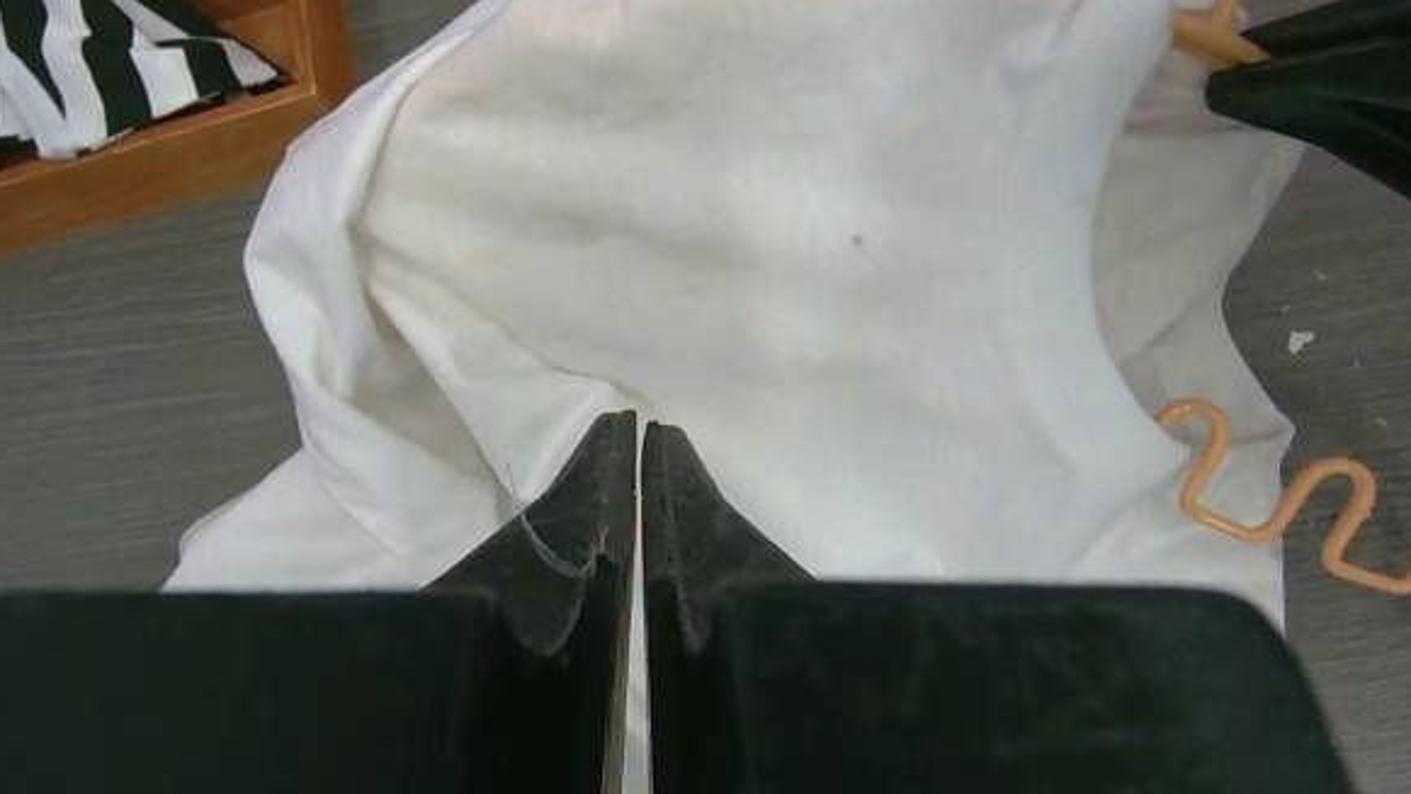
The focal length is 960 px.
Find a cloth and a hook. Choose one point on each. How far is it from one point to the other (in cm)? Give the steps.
Cloth: pixel (894, 229), depth ≈ 25.2 cm
Hook: pixel (1336, 467), depth ≈ 31.9 cm
Difference across the image ≈ 18.3 cm
Depth difference = 31.9 - 25.2 = 6.7 cm
Total distance = √(difference across the image² + depth difference²) = √(18.3² + 6.7²) = 19.5 cm
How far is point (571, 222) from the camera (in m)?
0.246
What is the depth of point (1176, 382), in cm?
29.1
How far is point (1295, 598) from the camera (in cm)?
32.0
